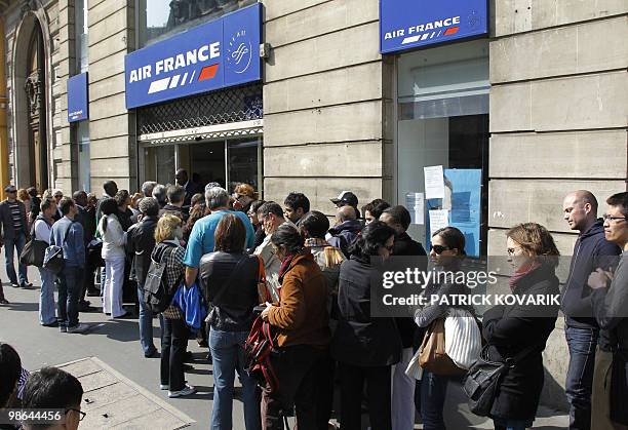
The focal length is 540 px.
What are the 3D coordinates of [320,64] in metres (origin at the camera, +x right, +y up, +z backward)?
(0.09, 2.14, -7.70)

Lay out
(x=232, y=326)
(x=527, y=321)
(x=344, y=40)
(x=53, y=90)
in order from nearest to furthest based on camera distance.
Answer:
(x=527, y=321)
(x=232, y=326)
(x=344, y=40)
(x=53, y=90)

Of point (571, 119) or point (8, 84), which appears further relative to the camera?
point (8, 84)

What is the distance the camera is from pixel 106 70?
539 inches

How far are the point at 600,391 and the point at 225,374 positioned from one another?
2565 millimetres

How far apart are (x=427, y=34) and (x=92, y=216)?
6049 millimetres

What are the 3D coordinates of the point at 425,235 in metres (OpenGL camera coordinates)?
(1.37, -0.25, -6.69)

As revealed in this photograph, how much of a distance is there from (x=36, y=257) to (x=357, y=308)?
19.4ft

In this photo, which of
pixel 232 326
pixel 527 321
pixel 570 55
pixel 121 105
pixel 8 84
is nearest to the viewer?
pixel 527 321

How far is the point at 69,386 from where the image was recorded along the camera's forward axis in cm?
200

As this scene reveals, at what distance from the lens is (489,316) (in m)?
3.44

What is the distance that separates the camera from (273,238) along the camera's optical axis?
381 cm

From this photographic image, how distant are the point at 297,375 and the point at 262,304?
58 centimetres

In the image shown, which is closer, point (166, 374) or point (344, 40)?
point (166, 374)

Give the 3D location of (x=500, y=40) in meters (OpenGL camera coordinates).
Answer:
(1.90, 1.78, -5.55)

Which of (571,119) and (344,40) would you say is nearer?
(571,119)

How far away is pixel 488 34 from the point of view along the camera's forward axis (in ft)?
18.5

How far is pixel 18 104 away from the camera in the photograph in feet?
69.5

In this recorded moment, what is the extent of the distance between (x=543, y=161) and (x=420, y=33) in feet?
6.94

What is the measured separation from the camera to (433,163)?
6684 mm

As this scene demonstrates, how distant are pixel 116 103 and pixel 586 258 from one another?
39.4 ft

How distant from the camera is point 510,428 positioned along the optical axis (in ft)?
11.2

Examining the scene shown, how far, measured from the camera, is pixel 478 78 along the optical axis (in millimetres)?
6020
